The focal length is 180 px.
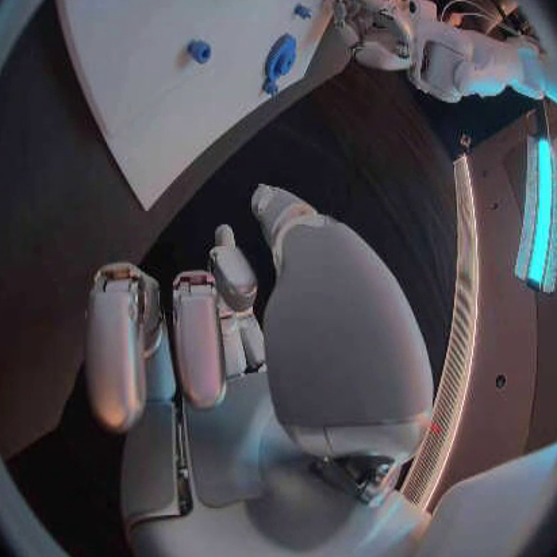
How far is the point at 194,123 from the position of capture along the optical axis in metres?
0.160

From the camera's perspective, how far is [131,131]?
9.6 centimetres

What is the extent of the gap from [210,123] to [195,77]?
0.075 meters

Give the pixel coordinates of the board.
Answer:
(131, 62)

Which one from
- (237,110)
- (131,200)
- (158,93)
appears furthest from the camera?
(237,110)

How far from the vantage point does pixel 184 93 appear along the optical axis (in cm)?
11.8

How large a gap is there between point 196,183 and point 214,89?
15.0 centimetres

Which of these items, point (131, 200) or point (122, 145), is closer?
point (122, 145)

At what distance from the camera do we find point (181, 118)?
0.138 m

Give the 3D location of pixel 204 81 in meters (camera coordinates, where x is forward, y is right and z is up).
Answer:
(0.126, -0.071, 0.151)

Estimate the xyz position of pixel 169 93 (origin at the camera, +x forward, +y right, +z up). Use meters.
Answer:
(0.103, -0.090, 0.121)

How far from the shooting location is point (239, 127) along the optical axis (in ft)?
0.908

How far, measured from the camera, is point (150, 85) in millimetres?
78

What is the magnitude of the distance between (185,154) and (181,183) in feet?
0.180

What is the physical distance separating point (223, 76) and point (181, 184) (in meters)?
0.140

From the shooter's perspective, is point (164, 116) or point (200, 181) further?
point (200, 181)

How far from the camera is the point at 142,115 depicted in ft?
0.310

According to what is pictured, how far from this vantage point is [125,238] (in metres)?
0.178
